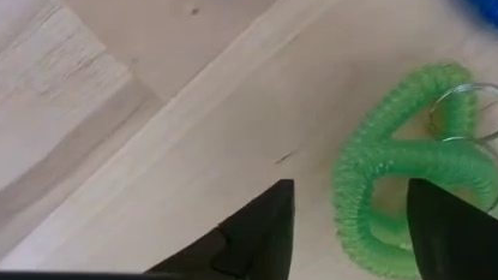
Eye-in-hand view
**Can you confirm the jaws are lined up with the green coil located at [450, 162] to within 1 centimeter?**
No

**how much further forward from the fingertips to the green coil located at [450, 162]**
Ignoring sideways offset, the green coil located at [450, 162] is ahead of the fingertips along the approach axis by 8 millimeters.

